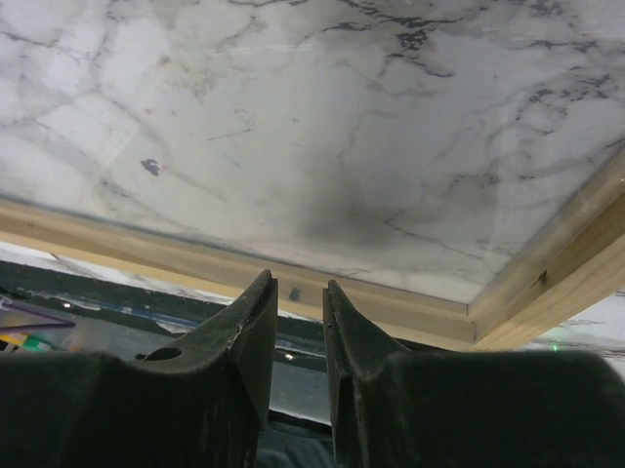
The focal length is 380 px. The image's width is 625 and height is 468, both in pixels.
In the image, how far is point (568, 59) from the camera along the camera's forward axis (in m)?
0.07

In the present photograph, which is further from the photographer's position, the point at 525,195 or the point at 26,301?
the point at 26,301

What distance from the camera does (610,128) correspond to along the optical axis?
0.275ft

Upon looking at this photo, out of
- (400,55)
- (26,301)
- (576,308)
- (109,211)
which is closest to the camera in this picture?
(400,55)

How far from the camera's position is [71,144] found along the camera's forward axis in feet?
0.47

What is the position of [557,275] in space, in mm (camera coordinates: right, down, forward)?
(73, 12, 115)

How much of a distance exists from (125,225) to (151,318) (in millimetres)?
178

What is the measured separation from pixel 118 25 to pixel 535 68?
0.10 m

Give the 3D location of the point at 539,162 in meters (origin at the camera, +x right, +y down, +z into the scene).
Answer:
(0.057, -0.019, 0.096)

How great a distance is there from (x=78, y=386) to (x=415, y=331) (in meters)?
0.16

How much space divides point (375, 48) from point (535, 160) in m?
0.05

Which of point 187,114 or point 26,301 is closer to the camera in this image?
point 187,114

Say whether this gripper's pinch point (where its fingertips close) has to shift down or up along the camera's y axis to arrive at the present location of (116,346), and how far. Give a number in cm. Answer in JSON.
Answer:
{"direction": "down", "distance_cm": 14.1}

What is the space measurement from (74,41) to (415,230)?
4.59 inches

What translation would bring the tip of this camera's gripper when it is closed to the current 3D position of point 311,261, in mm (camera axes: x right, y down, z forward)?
(4, -8, 26)

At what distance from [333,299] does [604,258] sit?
73 millimetres

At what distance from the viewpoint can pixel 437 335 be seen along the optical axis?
174 mm

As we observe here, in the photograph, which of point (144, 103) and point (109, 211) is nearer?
point (144, 103)

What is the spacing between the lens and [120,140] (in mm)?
134

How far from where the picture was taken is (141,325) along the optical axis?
1.272 ft

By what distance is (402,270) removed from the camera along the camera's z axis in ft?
0.53

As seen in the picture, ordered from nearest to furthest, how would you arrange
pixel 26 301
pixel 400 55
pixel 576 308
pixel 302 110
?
pixel 400 55 < pixel 302 110 < pixel 576 308 < pixel 26 301

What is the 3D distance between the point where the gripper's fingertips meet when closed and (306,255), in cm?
2.5

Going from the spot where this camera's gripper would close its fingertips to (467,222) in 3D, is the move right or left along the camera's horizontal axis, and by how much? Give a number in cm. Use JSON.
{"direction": "right", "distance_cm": 5.5}

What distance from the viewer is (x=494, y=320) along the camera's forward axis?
0.506ft

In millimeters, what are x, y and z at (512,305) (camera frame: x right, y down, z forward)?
(73, 26, 141)

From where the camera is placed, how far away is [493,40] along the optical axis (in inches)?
2.94
